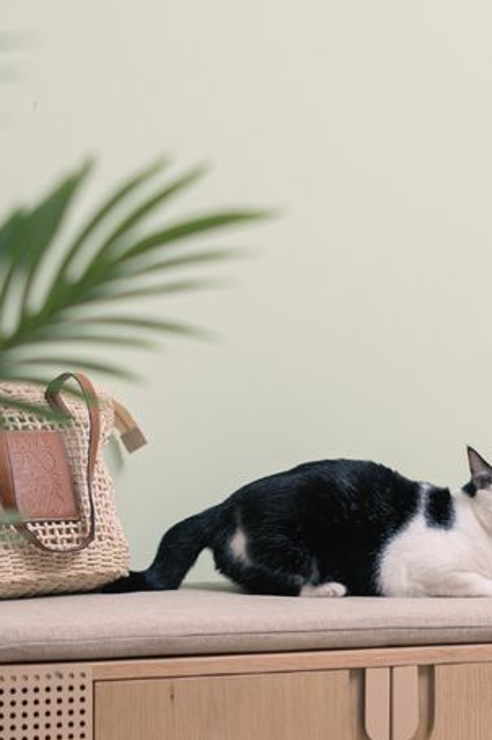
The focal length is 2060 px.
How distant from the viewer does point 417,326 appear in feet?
9.17

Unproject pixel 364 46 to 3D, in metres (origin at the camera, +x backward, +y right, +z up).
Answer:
(-2.77, 0.16, 0.44)

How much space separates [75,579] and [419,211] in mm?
751

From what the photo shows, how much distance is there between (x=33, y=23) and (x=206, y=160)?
0.28 meters

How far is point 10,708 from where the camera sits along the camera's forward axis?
6.91 feet

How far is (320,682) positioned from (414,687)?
0.37 feet

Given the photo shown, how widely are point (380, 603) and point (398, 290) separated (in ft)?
1.91

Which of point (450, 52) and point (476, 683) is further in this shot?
point (450, 52)

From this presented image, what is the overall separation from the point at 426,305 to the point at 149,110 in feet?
1.53

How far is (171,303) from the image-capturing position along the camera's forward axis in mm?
2667

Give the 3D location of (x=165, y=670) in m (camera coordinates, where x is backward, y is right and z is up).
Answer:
(-2.17, -0.08, -0.32)

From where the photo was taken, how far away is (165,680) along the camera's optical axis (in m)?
2.17

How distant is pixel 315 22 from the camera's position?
9.01 ft

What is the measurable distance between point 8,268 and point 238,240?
6.79 ft

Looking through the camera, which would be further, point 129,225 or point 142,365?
point 142,365

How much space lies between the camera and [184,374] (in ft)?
8.78

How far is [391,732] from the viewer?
7.44 feet

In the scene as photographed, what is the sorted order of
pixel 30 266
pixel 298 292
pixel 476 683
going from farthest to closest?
1. pixel 298 292
2. pixel 476 683
3. pixel 30 266

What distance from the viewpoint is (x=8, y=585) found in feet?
7.68

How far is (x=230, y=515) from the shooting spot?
2.46 metres

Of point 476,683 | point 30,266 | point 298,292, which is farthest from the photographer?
point 298,292

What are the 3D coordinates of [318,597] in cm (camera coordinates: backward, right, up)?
(-239, 8, -26)

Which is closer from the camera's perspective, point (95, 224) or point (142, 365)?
point (95, 224)
